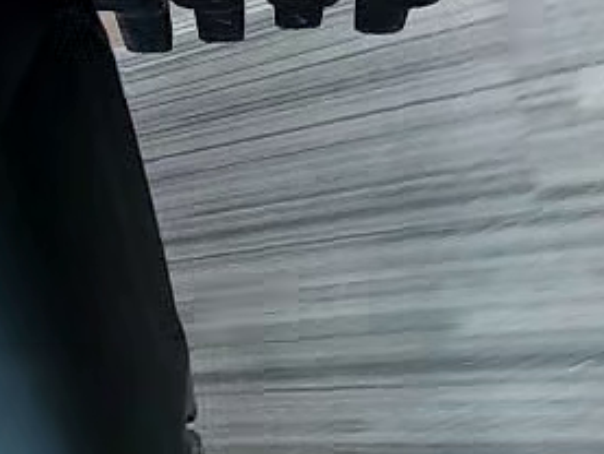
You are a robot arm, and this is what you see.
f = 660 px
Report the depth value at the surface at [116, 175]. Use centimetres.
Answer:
Somewhere near 6.9 cm.
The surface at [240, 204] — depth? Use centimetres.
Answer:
Its depth is about 69.2 cm.
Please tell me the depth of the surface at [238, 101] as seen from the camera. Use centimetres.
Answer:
70.3 cm, roughly.
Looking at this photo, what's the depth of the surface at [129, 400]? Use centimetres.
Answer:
About 7.1 cm.
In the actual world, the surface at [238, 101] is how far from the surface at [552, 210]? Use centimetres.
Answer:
It comes to 33.3 cm.
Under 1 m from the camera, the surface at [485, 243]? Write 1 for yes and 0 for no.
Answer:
1
